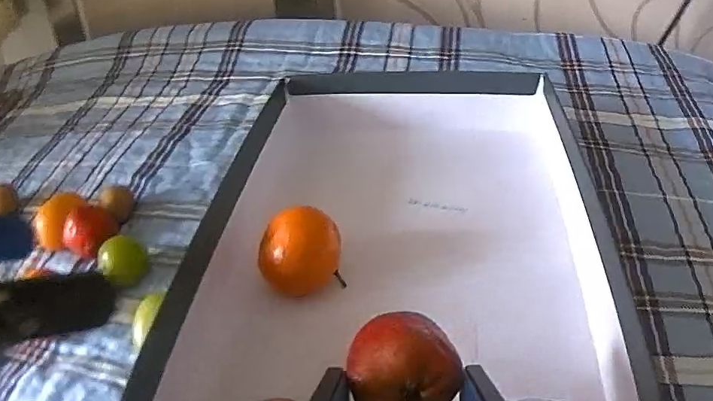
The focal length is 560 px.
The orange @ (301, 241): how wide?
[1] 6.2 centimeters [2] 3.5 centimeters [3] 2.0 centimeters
2

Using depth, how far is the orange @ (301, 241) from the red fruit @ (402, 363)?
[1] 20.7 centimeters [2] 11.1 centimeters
2

